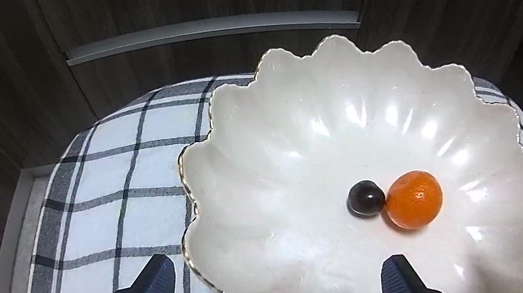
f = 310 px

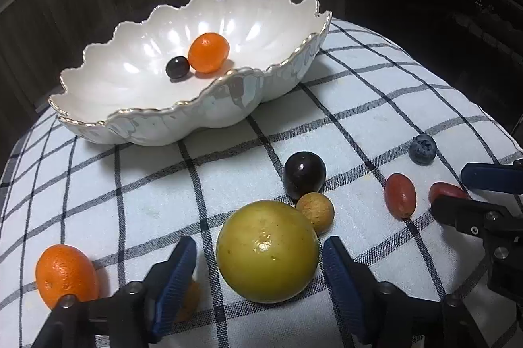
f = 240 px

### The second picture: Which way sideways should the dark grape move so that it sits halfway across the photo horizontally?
right

